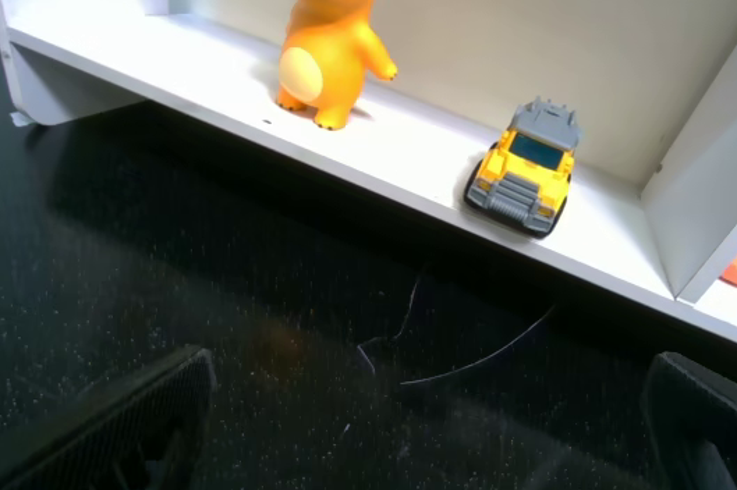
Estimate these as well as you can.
(1) Sliding the yellow truck straight sideways out of the frame, which way is the longer trip, right or left?
Solution: left
(2) Pulling the yellow truck to centre it in the picture: is the trailing edge its left or right side?
Solution: right
